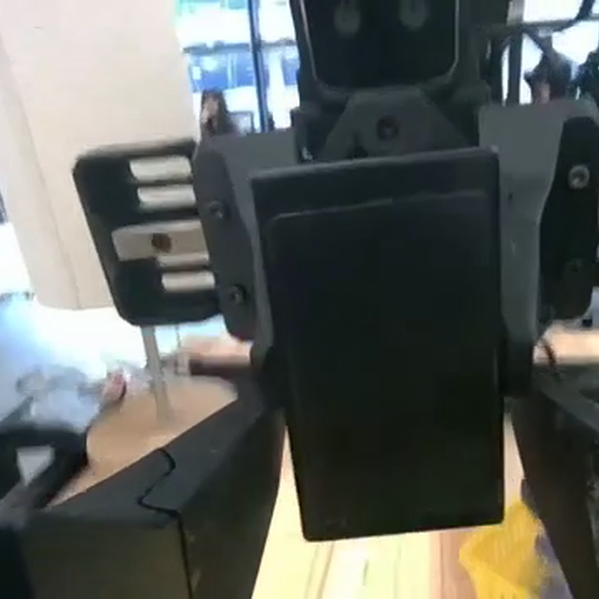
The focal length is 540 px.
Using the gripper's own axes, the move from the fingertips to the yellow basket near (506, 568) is 0.08 metres to the right, 0.19 metres down and 0.14 metres forward.
